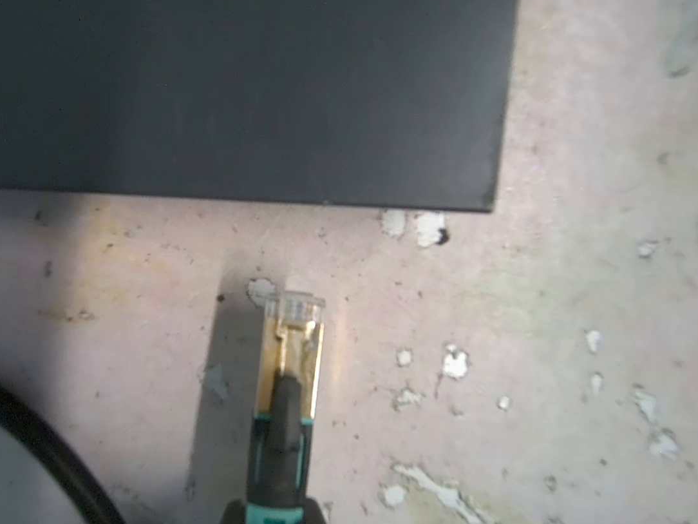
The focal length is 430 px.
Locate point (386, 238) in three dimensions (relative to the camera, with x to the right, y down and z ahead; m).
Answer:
(0.007, -0.005, 0.102)

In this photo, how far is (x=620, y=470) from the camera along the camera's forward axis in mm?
119

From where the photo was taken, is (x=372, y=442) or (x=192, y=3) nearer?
(x=192, y=3)

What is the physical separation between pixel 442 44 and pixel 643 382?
90mm

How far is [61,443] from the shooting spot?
95 millimetres

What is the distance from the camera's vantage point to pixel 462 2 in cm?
7.5

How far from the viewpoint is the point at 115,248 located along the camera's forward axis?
92mm

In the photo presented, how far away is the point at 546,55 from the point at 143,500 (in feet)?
0.441

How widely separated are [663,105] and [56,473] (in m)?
0.161

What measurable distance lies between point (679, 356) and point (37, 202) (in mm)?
153

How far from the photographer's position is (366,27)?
0.073 m

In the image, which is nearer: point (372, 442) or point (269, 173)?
point (269, 173)

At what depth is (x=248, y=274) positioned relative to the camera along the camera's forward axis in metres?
0.098

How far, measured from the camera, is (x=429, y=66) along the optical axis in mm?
76

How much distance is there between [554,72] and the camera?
10.4cm

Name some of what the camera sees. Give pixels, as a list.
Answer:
- plug (292, 340)

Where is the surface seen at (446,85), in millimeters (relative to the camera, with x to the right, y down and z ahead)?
(15, -27, 76)

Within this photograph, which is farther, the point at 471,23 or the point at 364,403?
the point at 364,403
